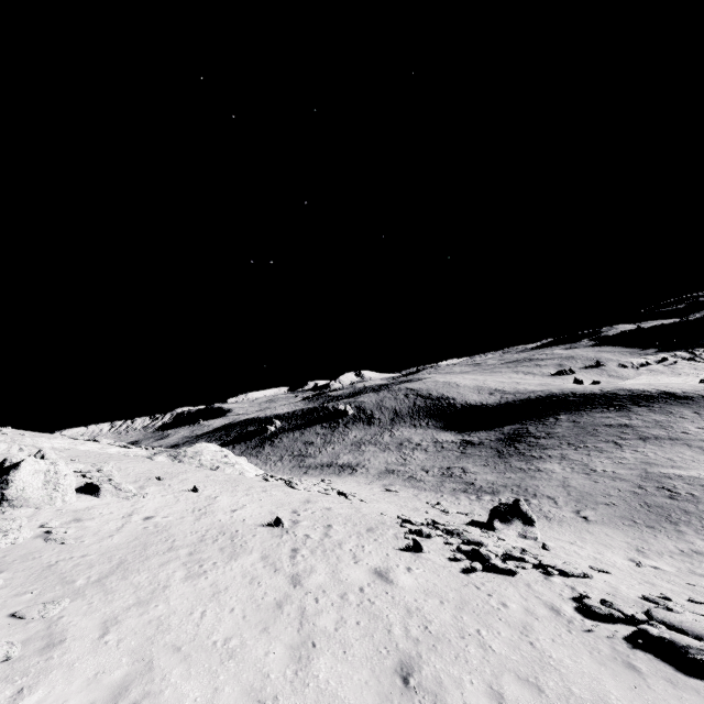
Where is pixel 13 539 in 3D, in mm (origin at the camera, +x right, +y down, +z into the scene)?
(-11944, 6623, 12430)

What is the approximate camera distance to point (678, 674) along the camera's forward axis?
863cm

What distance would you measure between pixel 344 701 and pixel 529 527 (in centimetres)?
2113

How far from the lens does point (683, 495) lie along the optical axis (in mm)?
27500

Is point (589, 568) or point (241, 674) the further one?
point (589, 568)

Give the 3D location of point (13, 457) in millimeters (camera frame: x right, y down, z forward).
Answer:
(-15705, 4878, 16344)

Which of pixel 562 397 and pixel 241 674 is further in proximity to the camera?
pixel 562 397

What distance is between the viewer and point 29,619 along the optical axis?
349 inches

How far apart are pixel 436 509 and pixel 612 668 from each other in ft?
73.5

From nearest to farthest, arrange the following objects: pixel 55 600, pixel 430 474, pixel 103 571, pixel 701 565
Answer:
pixel 55 600
pixel 103 571
pixel 701 565
pixel 430 474

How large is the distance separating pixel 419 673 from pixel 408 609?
2569mm

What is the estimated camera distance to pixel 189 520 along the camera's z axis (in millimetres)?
16953

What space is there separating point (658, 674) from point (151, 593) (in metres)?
13.7

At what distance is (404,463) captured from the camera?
6012 centimetres

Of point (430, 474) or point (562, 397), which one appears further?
point (562, 397)

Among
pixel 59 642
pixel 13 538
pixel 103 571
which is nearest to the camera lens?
pixel 59 642

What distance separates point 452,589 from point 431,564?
2.14 metres

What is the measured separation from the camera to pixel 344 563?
13.7 metres

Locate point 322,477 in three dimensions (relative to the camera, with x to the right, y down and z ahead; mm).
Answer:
(-4725, 20418, 57062)

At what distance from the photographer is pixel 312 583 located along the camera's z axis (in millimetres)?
12023

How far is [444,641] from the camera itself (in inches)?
372

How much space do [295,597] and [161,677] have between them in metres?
4.26

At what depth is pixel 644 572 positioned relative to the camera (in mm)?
17641
